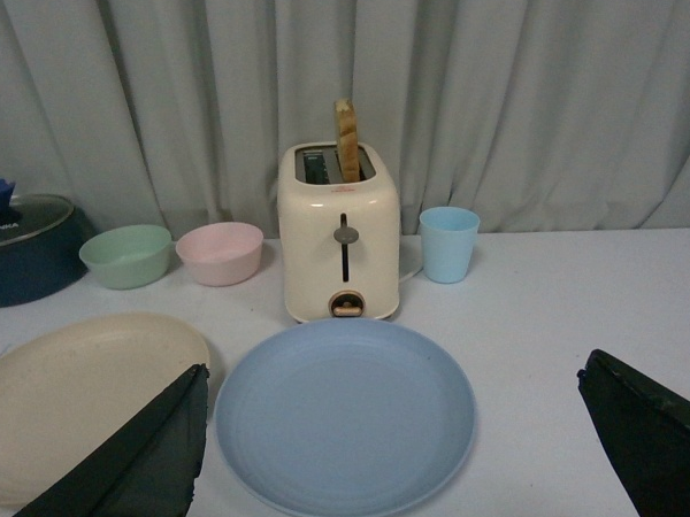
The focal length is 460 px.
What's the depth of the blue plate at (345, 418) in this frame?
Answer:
40.7 centimeters
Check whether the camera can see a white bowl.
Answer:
Nope
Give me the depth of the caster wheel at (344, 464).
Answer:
I don't see the caster wheel anywhere in the frame.
